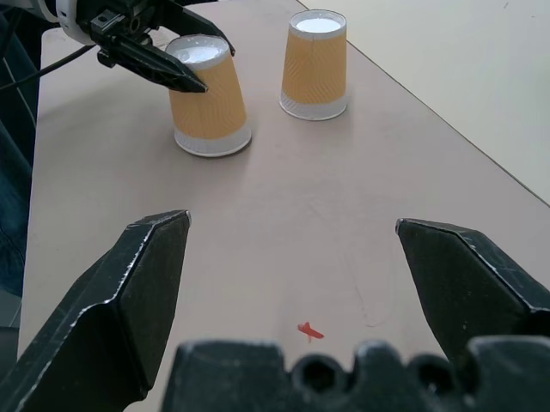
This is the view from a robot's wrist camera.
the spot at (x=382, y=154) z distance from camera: 31.5cm.
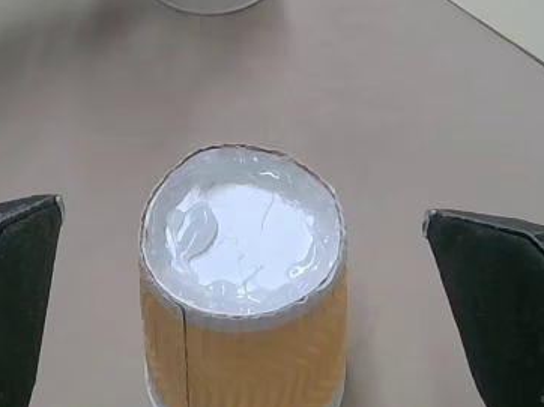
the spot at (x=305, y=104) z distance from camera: 29.2cm.
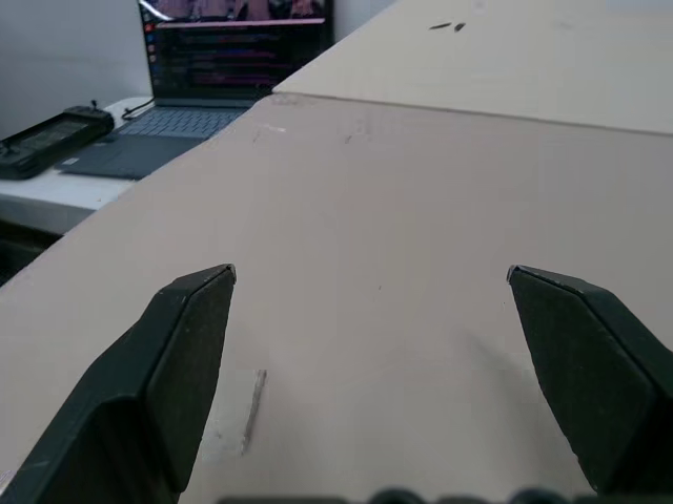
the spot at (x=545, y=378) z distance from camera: 8.5cm.
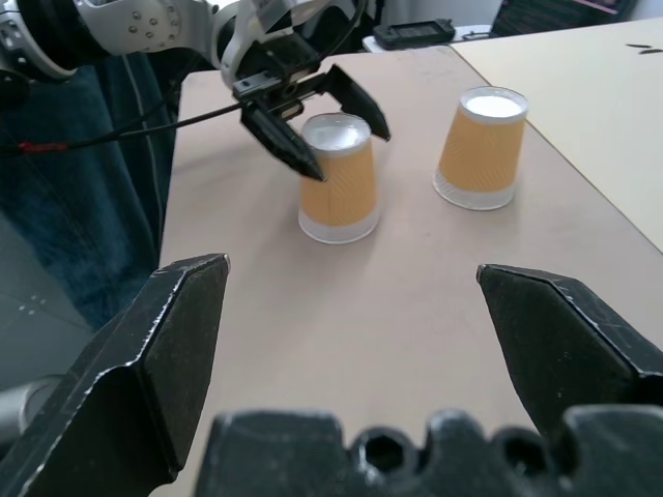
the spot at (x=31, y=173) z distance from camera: 57.7cm.
